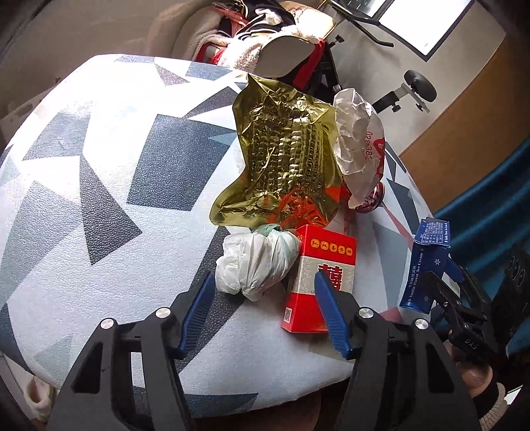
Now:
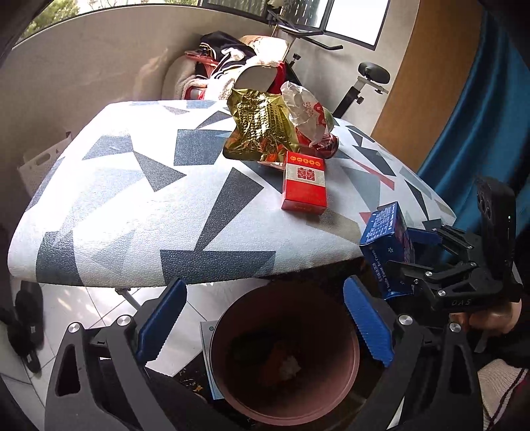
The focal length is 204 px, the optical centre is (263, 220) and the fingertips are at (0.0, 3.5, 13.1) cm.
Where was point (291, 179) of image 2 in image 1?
[306, 292]
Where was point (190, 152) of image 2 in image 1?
[160, 174]
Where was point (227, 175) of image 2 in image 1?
[208, 244]
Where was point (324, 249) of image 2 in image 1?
[318, 380]
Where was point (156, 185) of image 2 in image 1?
[95, 248]
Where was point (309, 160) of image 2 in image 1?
[339, 245]
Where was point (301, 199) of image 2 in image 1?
[311, 327]
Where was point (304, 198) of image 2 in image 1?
[317, 325]
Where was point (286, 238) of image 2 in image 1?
[276, 375]
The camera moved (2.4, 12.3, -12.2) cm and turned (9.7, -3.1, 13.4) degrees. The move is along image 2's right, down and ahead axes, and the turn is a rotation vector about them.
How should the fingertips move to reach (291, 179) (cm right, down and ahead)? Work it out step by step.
In image 1: (306, 292)
Lens distortion: small
With the camera's turn undone = (306, 292) rotated by (-9.7, 3.1, -13.4) degrees = (343, 320)
Disparity in y = 320 − 179 = 141 px
Pixels from centre = 320 − 220 = 100 px
Depth = (focal length × move down − pixels from centre × move ahead) ÷ disparity = (204 × 12.3 − 100 × (-12.2)) ÷ 141 = (2509.2 − (-1220)) ÷ 141 = 3729.2 ÷ 141 = 26.4 cm
Right of the camera ≈ 3.7 cm
Down from the camera ≈ -5.5 cm
Offset = (right, down, depth) − fingertips = (3.7, -5.5, 26.4) − (0.0, 3.5, 13.1) = (3.7, -9.0, 13.3) cm
Between the fingers? no
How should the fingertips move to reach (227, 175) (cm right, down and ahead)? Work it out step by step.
In image 1: (208, 244)
Lens distortion: small
With the camera's turn undone = (208, 244) rotated by (-9.7, 3.1, -13.4) degrees = (229, 291)
Disparity in y = 291 − 175 = 116 px
Pixels from centre = 291 − 220 = 71 px
Depth = (focal length × move down − pixels from centre × move ahead) ÷ disparity = (204 × 12.3 − 71 × (-12.2)) ÷ 116 = (2509.2 − (-866.2)) ÷ 116 = 3375.4 ÷ 116 = 29.1 cm
Right of the camera ≈ -5.3 cm
Down from the camera ≈ -6.5 cm
Offset = (right, down, depth) − fingertips = (-5.3, -6.5, 29.1) − (0.0, 3.5, 13.1) = (-5.3, -10.0, 16.0) cm
Between the fingers? no
